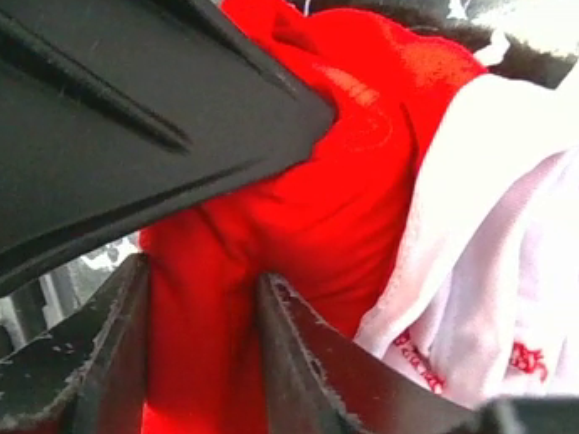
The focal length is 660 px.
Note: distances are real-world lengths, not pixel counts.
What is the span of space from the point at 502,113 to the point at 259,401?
7.4 cm

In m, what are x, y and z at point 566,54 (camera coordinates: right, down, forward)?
(0.052, -0.031, 0.129)

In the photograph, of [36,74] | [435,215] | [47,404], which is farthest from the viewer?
[435,215]

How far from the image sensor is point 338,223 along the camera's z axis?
0.13 m

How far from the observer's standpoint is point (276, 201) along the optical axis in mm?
126

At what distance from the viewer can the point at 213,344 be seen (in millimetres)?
131

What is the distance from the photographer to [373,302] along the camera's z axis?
0.428 ft

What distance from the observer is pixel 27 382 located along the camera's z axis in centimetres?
8.0

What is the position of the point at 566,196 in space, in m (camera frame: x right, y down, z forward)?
(0.047, -0.004, 0.119)

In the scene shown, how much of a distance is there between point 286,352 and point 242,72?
0.05 m

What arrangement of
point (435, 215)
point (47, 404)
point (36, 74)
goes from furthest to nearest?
point (435, 215), point (36, 74), point (47, 404)

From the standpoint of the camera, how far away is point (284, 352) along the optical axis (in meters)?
0.11

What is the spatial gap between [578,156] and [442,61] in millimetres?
29

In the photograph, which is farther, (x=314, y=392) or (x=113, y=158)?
(x=113, y=158)

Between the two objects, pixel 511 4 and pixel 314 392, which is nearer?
pixel 314 392

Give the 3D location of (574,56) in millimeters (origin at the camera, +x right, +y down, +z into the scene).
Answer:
(53, -30, 129)

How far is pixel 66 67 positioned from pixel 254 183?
4.2 centimetres

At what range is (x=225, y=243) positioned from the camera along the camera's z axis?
0.423ft

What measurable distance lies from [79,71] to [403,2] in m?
0.07

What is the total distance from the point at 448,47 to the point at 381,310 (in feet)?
0.17

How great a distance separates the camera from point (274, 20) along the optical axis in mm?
132

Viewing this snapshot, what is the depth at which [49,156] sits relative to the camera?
0.10 metres

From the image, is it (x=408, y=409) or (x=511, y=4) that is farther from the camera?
(x=511, y=4)
